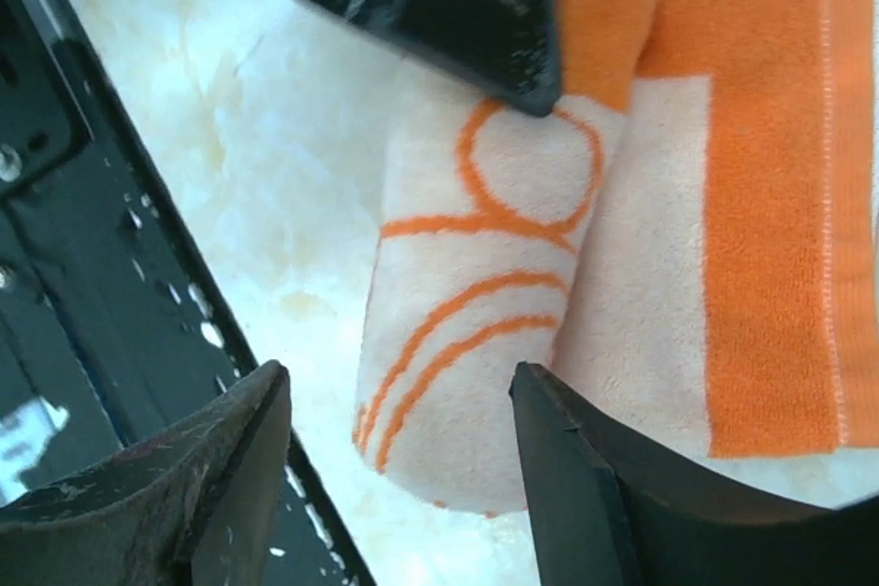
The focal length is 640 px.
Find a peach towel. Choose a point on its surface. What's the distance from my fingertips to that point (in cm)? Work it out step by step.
Where the fingertips would meet: at (406, 373), depth ≈ 14.9 cm
Peach towel: at (714, 343), depth ≈ 21.4 cm
Forward = object depth - fingertip depth = 21.4 - 14.9 = 6.5 cm
Right of the fingertips ≈ 10.2 cm
Down from the fingertips ≈ -0.1 cm
Total distance = √(forward² + right² + down²) = √(6.5² + 10.2² + (-0.1)²) = 12.1 cm
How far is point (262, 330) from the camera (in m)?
0.265
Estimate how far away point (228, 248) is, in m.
0.266
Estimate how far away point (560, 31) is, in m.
0.176
